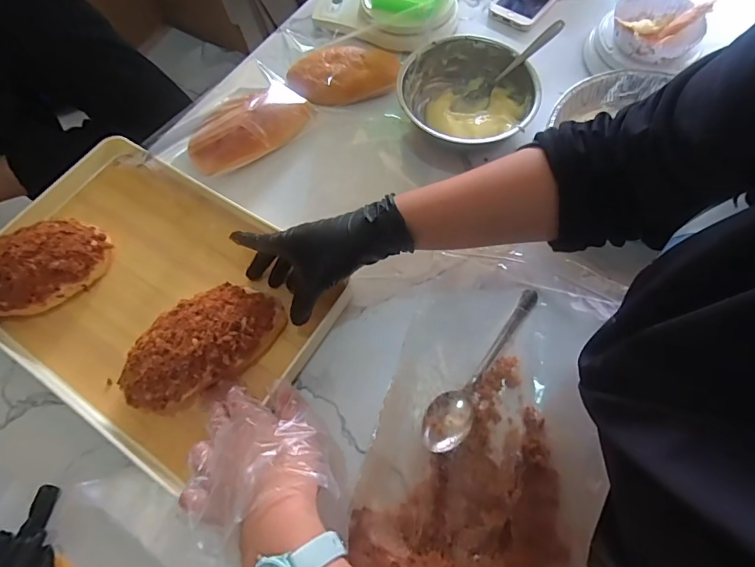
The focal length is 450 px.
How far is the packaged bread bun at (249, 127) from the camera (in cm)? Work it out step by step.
Endpoints: (193, 164), (308, 103)
True span ≈ 15.4 cm
Span in the image = √((308 − 193)² + (164 − 103)²) = 130 px
Depth = focal length × true span ÷ span in the image = 450 × 15.4 ÷ 130 = 53.3 cm
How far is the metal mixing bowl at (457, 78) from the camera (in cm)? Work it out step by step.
Endpoints: (396, 91), (541, 91)
True span ≈ 17.2 cm
Span in the image = 541 − 396 = 145 px
Depth = focal length × true span ÷ span in the image = 450 × 17.2 ÷ 145 = 53.4 cm
